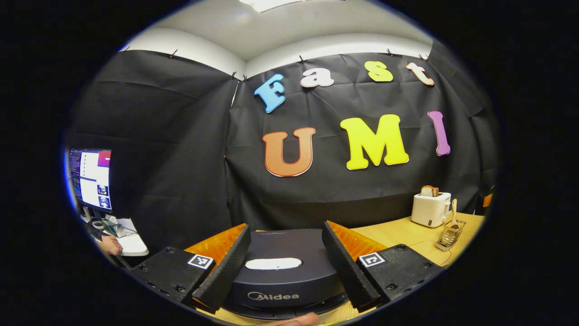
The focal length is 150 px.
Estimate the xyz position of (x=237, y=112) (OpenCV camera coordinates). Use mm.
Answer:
(-358, -410, 919)

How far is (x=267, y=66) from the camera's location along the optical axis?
1027 mm

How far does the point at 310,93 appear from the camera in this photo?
76.4 centimetres

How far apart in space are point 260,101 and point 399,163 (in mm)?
941

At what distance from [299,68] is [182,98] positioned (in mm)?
827

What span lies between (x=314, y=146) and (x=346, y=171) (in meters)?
0.21

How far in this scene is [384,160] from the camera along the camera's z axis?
1.837 feet

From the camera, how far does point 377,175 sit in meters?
0.57

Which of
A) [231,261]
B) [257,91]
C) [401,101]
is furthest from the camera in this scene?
[257,91]

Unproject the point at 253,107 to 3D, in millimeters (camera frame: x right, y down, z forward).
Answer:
(-237, -447, 907)

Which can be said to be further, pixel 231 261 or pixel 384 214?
pixel 384 214

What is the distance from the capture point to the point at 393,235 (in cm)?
38.2

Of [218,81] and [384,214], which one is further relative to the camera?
[218,81]

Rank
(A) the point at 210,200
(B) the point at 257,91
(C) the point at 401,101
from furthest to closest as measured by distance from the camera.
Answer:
1. (B) the point at 257,91
2. (A) the point at 210,200
3. (C) the point at 401,101

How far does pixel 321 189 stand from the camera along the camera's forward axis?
650 millimetres

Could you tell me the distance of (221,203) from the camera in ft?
2.54

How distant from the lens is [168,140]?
58.9 cm

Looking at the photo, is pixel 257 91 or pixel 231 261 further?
pixel 257 91

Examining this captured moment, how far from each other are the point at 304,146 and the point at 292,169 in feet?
0.48

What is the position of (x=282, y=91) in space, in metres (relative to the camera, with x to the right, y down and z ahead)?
(-0.038, -0.542, 0.842)

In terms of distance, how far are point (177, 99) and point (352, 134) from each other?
1.03m

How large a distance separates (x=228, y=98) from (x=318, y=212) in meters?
1.07

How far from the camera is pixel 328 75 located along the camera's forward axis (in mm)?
717
